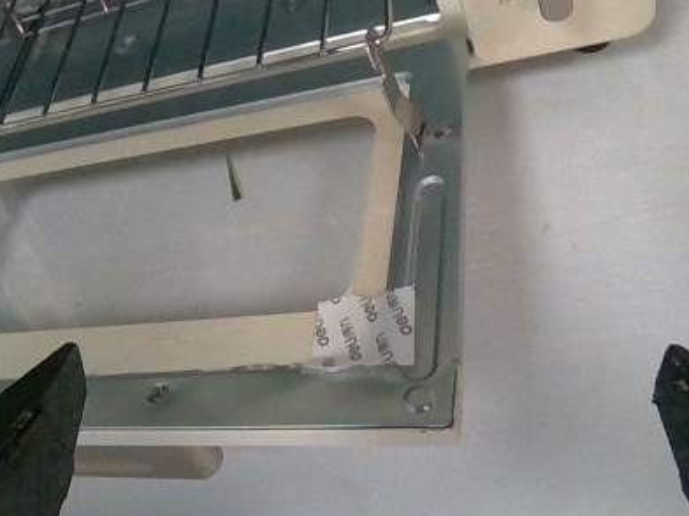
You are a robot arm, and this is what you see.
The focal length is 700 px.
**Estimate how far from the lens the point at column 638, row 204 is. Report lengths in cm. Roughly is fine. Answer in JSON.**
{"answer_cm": 25}

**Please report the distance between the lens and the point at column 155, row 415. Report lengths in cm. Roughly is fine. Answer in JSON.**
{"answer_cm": 19}

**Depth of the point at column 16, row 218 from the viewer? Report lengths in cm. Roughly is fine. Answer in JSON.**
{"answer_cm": 36}

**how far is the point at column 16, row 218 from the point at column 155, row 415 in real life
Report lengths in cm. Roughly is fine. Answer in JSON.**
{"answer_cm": 22}

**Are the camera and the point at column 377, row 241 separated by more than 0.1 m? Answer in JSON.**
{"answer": true}

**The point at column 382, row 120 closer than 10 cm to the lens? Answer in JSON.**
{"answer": false}

